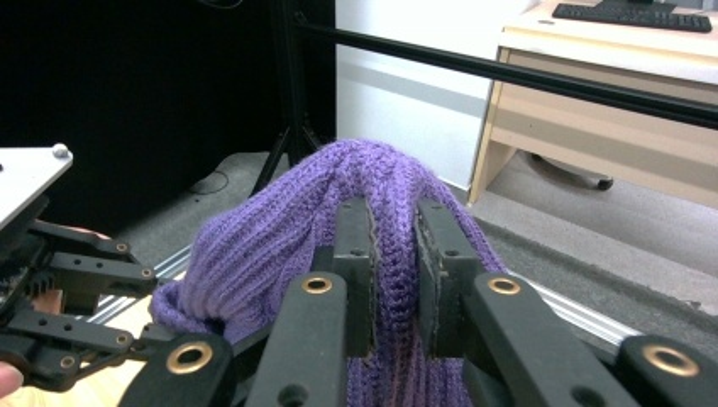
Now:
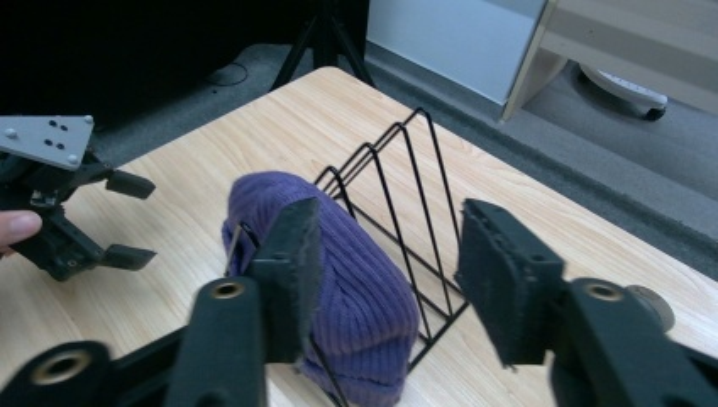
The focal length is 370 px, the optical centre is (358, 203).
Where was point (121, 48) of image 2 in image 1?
[107, 173]
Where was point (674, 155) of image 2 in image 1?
[630, 221]
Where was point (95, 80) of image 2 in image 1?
[81, 205]
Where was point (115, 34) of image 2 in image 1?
[103, 162]
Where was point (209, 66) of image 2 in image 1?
[191, 178]
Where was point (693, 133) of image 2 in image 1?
[642, 198]
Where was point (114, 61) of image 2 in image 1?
[100, 186]
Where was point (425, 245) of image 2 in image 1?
hidden
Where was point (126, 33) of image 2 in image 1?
[112, 160]
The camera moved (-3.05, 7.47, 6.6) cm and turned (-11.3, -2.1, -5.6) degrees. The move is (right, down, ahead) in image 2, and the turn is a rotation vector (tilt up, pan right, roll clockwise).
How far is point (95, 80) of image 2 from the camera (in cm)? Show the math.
Same point in image 1: (81, 205)
Lens distortion: small
Without the rotation = (81, 205) rotated by (11.3, 2.1, 5.6) degrees = (100, 106)
Disparity in y = 106 - 80 = 26 px
Pixels from centre = 106 - 203 = -97 px
Depth = (focal length · move down - pixels from centre · move ahead) / disparity = (370 · 7.47 - (-97) · 6.6) / 26 = (2763.9 - (-640.2)) / 26 = 3404.1 / 26 = 130.9 cm
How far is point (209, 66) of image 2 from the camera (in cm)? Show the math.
Same point in image 1: (191, 178)
Lens distortion: small
Without the rotation = (191, 178) rotated by (11.3, 2.1, 5.6) degrees = (208, 88)
Disparity in y = 88 - 66 = 22 px
Pixels from centre = 88 - 203 = -115 px
Depth = (focal length · move down - pixels from centre · move ahead) / disparity = (370 · 7.47 - (-115) · 6.6) / 22 = (2763.9 - (-759)) / 22 = 3522.9 / 22 = 160.1 cm
